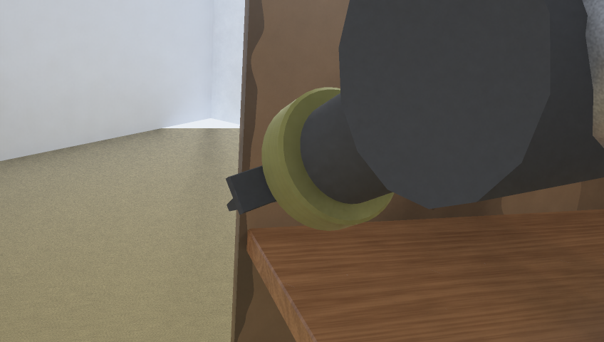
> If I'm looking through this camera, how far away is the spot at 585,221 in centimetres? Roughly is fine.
83
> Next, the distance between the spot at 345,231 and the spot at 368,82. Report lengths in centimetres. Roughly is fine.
51
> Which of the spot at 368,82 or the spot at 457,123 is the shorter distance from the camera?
spot at 457,123
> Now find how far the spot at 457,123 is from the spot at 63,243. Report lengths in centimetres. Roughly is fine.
256
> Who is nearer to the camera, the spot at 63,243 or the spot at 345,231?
spot at 345,231
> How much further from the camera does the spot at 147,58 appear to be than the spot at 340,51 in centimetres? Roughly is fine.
402
